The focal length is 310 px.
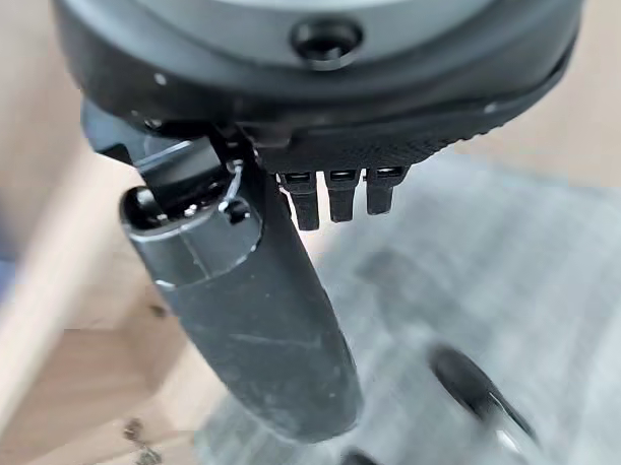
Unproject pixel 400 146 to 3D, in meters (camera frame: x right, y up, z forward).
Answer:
(0.019, 0.018, 0.066)

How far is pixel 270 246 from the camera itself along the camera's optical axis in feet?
0.22

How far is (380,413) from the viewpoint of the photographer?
1.798 feet

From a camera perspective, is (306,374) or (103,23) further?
(306,374)

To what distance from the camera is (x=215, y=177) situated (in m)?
0.06

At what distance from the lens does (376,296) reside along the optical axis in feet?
1.99

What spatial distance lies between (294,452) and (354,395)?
0.63 metres

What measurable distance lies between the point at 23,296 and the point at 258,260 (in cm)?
35.5

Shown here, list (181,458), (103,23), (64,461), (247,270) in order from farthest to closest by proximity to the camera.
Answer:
(181,458) > (64,461) > (247,270) > (103,23)

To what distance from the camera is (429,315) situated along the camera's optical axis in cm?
55.8

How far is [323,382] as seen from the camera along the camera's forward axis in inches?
3.21

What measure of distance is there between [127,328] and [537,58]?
0.86 metres

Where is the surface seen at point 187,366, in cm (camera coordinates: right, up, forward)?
(-25.9, -28.2, 63.3)

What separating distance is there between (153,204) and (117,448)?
685 mm

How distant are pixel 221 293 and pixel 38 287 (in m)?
0.34

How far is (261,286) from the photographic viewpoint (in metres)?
0.07

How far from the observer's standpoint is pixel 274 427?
0.279 feet

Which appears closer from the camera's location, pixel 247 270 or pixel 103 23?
pixel 103 23

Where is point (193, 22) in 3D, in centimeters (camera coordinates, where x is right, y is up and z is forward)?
(-1.6, 2.8, 4.2)

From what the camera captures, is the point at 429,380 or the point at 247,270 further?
the point at 429,380

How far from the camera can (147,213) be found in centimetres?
6.4

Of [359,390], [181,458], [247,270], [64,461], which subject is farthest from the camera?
[181,458]

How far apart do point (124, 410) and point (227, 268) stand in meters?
0.72
